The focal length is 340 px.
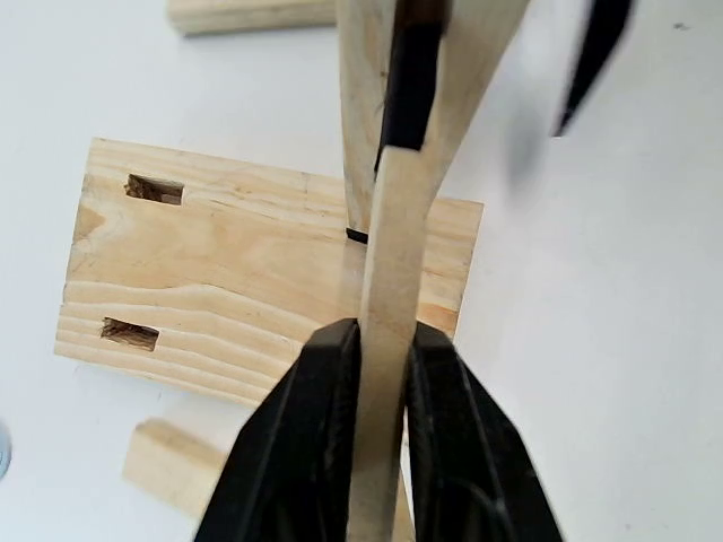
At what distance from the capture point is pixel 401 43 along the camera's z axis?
0.073 metres

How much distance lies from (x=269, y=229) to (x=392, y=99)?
97 millimetres

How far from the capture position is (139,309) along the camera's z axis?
0.177 m

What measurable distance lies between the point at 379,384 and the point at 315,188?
104 millimetres

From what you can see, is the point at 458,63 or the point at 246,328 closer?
the point at 458,63

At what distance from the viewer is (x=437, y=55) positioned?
73mm

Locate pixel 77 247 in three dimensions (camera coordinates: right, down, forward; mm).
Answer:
(-155, -27, 179)

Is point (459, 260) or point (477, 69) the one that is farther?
point (459, 260)

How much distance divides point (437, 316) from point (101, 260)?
0.173 m

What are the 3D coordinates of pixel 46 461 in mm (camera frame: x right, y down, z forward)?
(-212, 105, 219)

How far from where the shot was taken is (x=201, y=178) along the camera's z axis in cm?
16.9

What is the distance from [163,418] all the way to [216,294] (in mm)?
92

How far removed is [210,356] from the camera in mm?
159

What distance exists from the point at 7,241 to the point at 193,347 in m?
0.172

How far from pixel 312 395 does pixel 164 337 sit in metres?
0.149

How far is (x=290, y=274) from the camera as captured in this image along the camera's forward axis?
154 millimetres

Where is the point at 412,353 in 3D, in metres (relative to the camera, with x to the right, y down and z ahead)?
(0.009, 0.013, 0.078)

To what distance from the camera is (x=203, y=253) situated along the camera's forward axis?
173 millimetres

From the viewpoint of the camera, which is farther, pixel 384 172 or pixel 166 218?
pixel 166 218

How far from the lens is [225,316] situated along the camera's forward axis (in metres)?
0.161

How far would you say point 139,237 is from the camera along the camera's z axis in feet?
0.574
